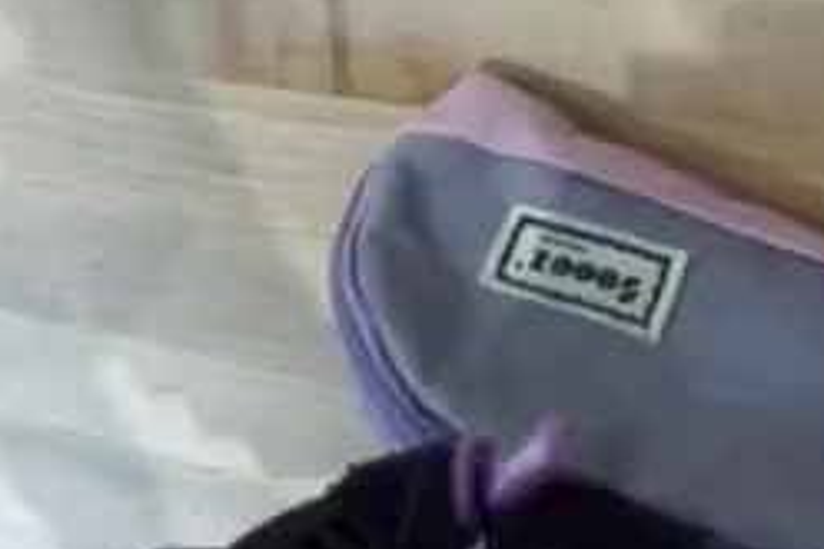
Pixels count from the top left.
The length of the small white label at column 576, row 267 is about 0.04 m.
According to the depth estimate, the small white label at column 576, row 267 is 0.25 m from the camera.
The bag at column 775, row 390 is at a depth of 0.23 m.
